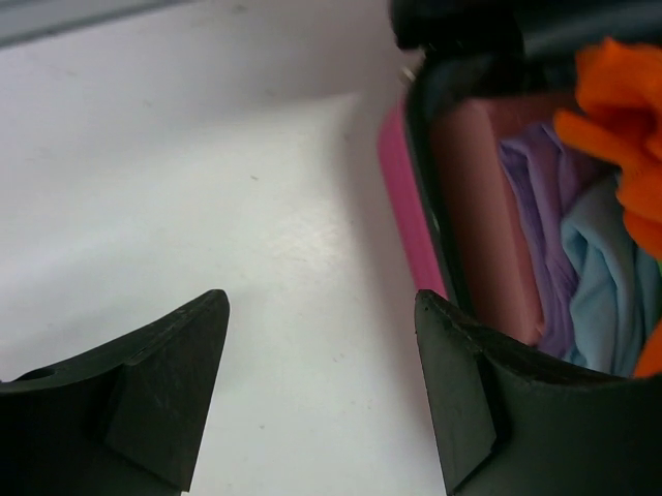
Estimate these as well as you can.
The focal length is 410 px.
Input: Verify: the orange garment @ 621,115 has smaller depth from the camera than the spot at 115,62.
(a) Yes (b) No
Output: (a) Yes
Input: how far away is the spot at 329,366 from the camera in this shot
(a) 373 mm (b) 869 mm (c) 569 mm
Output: (a) 373 mm
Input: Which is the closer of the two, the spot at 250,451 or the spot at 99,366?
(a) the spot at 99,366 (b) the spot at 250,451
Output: (a) the spot at 99,366
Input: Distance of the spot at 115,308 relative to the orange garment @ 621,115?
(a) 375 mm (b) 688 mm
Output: (a) 375 mm
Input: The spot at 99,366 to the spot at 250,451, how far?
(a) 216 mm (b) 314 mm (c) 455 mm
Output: (b) 314 mm
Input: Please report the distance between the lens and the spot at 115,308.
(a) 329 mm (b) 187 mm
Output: (a) 329 mm
